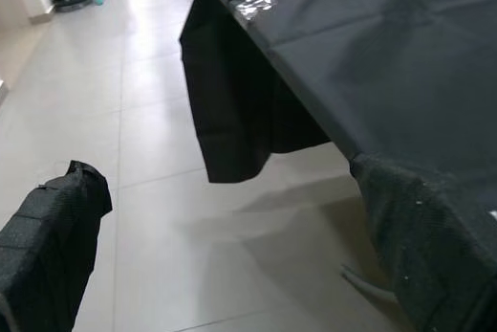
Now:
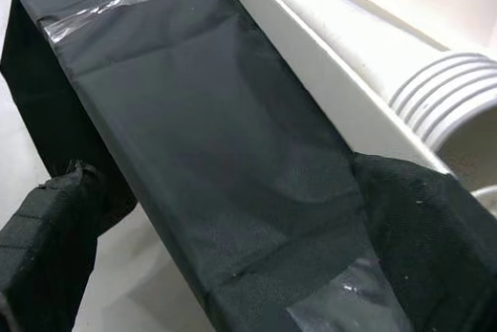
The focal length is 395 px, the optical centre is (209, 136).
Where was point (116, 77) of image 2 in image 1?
[314, 47]
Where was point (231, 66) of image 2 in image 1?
[424, 47]
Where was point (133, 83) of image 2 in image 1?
[331, 54]
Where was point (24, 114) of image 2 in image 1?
[188, 81]
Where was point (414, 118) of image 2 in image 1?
out of view
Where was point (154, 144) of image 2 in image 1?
[359, 100]
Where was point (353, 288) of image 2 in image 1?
out of view
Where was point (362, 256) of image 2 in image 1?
out of view
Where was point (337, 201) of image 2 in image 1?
out of view
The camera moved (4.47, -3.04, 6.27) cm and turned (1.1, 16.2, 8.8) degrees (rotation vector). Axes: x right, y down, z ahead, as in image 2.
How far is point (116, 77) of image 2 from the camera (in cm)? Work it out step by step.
Same point in image 1: (314, 47)
Lens distortion: small
Corrected for the turn = (314, 47) rotated by (-1.1, -16.2, -8.8) degrees = (187, 51)
Shift in x = 187 - 116 = 71 px
Pixels from centre = 187 - 209 = -22 px
Depth = (focal length * move right - pixels from centre * move ahead) / shift = (395 * 4.47 - (-22) * 6.27) / 71 = (1765.65 - (-137.94)) / 71 = 1903.59 / 71 = 26.8 cm
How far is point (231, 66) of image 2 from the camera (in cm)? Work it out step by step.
Same point in image 1: (424, 47)
Lens distortion: small
Corrected for the turn = (424, 47) rotated by (-1.1, -16.2, -8.8) degrees = (282, 43)
Shift in x = 282 - 231 = 51 px
Pixels from centre = 282 - 209 = 73 px
Depth = (focal length * move right - pixels from centre * move ahead) / shift = (395 * 4.47 - 73 * 6.27) / 51 = (1765.65 - 457.71) / 51 = 1307.94 / 51 = 25.6 cm
